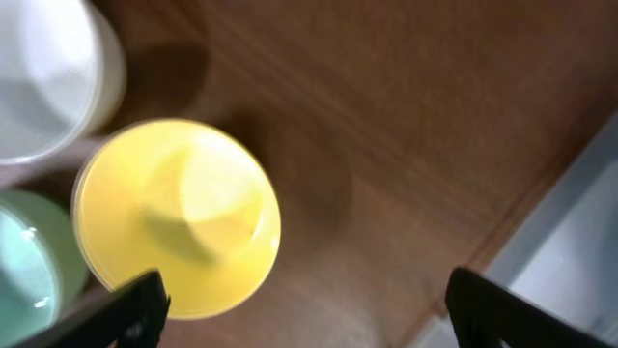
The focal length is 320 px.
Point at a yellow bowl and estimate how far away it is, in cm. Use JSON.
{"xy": [177, 209], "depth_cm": 22.4}
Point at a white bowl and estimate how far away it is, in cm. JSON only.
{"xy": [63, 72], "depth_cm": 21.0}
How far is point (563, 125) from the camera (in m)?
0.22
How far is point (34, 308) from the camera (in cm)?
23.7
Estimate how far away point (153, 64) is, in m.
0.21
